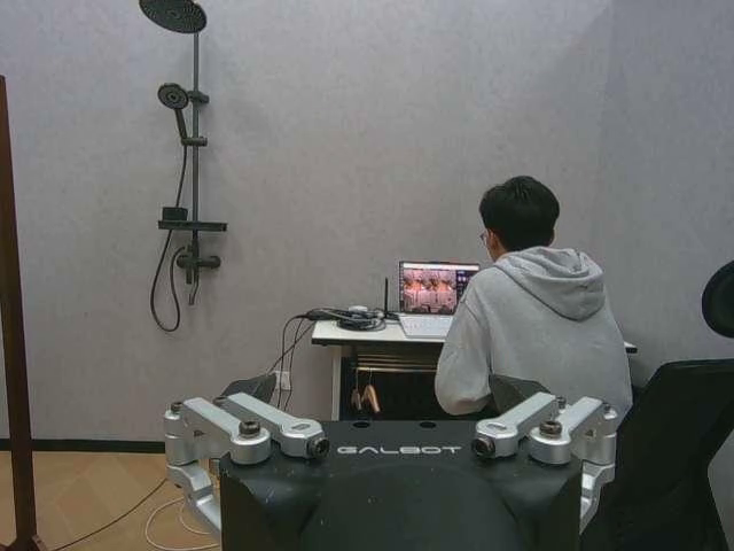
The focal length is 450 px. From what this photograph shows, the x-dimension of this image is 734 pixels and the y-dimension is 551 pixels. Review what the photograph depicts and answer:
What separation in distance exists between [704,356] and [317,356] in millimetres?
1482

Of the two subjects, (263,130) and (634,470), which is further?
(263,130)

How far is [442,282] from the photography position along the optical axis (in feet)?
6.267

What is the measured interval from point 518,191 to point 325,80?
121.2 cm

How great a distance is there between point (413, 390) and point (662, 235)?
3.510 ft

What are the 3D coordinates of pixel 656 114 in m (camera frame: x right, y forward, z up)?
(1.109, 1.681, 0.622)

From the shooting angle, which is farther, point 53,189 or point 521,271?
point 53,189

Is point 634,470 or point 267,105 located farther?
point 267,105

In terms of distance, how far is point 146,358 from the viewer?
2121mm

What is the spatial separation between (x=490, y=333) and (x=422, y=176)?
46.56 inches

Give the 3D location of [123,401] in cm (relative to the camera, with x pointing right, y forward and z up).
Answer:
(-114.7, 214.5, -58.6)

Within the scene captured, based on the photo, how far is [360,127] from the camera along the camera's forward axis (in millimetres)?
2018

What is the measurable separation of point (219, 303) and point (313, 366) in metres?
0.531

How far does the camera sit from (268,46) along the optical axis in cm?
196.1

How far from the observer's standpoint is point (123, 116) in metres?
1.980

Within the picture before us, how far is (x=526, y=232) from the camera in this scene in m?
1.131

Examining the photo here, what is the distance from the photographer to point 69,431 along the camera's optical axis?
2156 millimetres

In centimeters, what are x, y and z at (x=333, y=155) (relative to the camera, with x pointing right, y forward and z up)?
(-13.1, 203.0, 55.8)

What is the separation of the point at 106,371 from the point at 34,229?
0.727 metres

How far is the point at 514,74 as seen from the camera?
2005 millimetres

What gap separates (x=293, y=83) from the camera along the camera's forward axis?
78.13 inches
